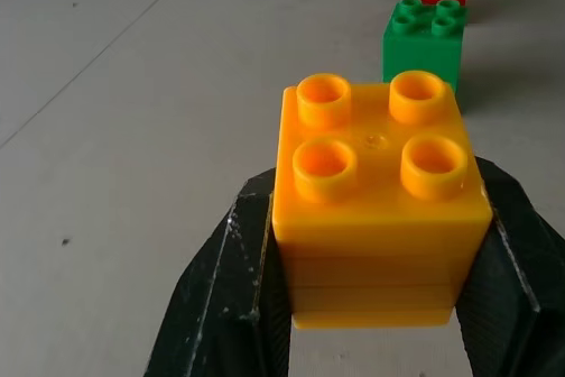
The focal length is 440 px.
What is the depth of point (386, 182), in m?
0.070
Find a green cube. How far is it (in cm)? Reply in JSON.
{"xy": [425, 34], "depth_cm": 18.4}
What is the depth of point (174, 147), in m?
0.195
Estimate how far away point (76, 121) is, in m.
0.218
